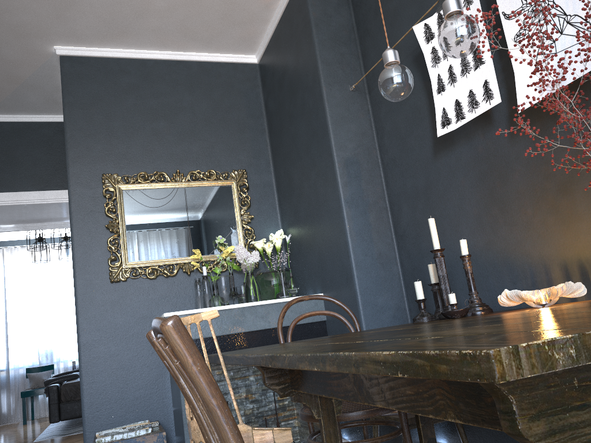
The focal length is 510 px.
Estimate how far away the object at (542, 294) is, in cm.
160.4
